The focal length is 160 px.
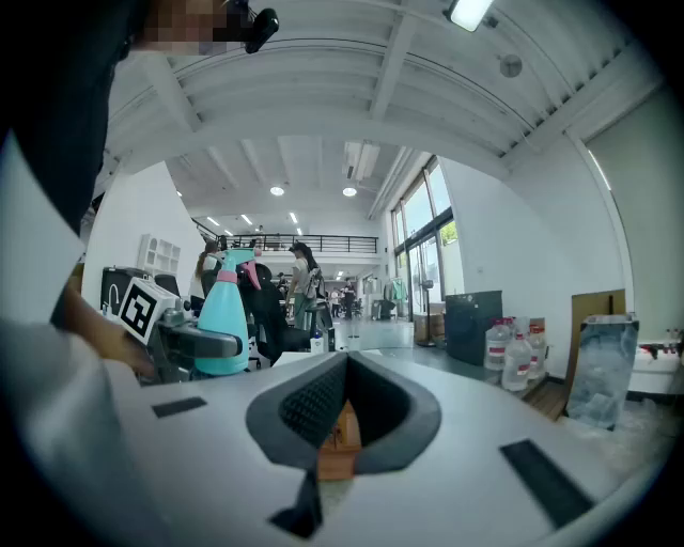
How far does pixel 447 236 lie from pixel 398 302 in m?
2.86

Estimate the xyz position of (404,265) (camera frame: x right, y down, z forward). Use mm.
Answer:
(1944, -222, 5443)

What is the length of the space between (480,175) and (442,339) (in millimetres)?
2837

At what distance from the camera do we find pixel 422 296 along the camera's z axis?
14.122 ft

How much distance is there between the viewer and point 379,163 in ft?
16.33

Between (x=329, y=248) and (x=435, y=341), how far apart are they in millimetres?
5286

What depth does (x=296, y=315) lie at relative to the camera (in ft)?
6.59

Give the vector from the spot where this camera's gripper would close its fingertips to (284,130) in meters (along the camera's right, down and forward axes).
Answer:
(-0.610, -1.420, 1.104)

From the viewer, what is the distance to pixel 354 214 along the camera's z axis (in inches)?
272.50

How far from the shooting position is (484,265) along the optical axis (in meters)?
2.09

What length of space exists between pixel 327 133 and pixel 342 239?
5.55m

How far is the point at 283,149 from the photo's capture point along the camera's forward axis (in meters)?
4.32

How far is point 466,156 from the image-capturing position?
1393 millimetres

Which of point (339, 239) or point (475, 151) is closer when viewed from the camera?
point (475, 151)

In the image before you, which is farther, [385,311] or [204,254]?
[385,311]

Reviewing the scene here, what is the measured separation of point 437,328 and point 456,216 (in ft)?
6.96

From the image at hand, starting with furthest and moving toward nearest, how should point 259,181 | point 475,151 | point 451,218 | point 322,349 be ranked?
1. point 259,181
2. point 451,218
3. point 475,151
4. point 322,349

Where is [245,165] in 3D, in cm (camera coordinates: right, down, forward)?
(-365.9, -379.1, 454.1)

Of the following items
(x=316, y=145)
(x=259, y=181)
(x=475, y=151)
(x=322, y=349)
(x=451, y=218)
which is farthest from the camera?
(x=259, y=181)

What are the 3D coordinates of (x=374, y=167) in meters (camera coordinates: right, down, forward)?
(0.926, -3.737, 5.141)

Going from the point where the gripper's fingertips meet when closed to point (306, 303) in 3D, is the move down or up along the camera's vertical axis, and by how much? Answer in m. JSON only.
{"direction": "down", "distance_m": 0.352}

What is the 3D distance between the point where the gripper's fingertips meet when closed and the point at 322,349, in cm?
88.5

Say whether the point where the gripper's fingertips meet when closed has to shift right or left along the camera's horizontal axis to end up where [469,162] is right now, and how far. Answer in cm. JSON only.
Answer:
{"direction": "right", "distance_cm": 147.6}

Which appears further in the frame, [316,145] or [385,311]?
[385,311]

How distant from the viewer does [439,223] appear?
3.48 meters

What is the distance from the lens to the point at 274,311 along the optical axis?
3.957 feet

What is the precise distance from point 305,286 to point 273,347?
0.88 meters
